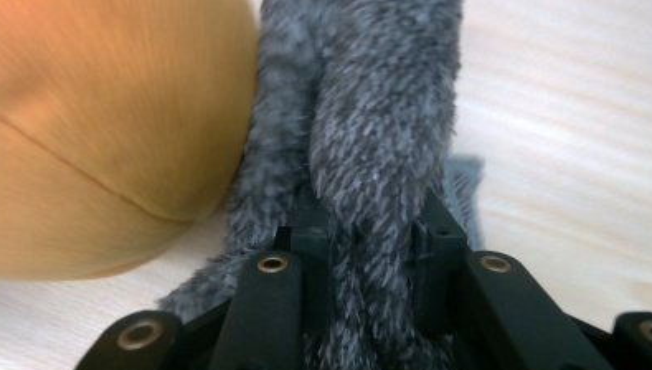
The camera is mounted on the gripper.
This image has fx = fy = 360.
Question: Estimate the camera's range to the surface at (116, 38). Use a full sentence.
Answer: Seen from the camera, the surface at (116, 38) lies at a depth of 79 millimetres.

Question: Could you figure out which of the surface at (88, 136) and the surface at (273, 365) is farther away? Use a full sentence.
Answer: Out of the surface at (88, 136) and the surface at (273, 365), the one further from the camera is the surface at (88, 136).

Question: what's the gap in depth from the surface at (51, 111) to the surface at (466, 32)
Use a full sentence.
Answer: The surface at (466, 32) is more remote from the camera than the surface at (51, 111) by 91 millimetres.

Question: Depth estimate for the surface at (423, 28), please. Use a full sentence.
Answer: The distance between the camera and the surface at (423, 28) comes out to 76 millimetres.

